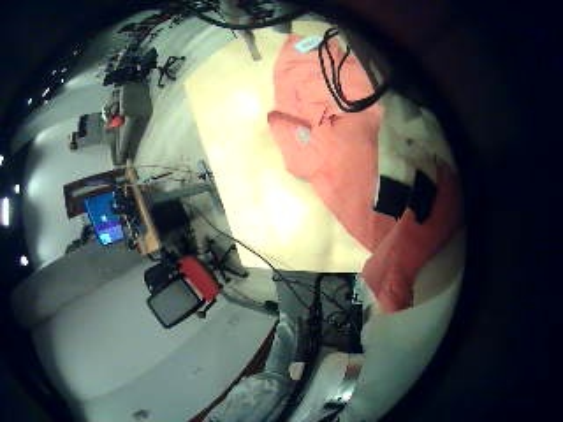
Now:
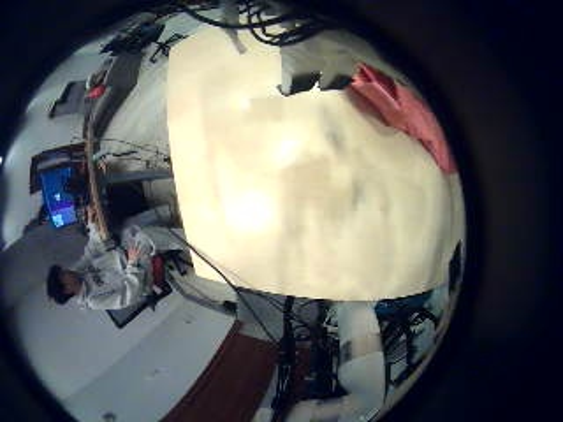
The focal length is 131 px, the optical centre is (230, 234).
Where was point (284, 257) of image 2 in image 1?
[306, 239]
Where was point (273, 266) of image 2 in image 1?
[300, 248]
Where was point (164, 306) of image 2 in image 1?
[210, 310]
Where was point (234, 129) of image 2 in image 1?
[257, 155]
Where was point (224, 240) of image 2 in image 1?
[262, 233]
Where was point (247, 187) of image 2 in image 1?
[272, 193]
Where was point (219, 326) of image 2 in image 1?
[261, 325]
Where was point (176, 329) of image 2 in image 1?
[221, 330]
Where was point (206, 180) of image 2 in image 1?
[244, 192]
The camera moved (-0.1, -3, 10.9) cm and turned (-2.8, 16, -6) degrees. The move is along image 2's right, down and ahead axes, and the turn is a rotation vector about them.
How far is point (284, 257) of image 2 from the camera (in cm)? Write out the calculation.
In image 1: (306, 239)
Lens distortion: too large to triangulate
Depth by eye ≈ 23.1 cm
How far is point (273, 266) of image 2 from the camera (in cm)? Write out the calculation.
In image 1: (300, 248)
Lens distortion: too large to triangulate
Depth by eye ≈ 24.7 cm
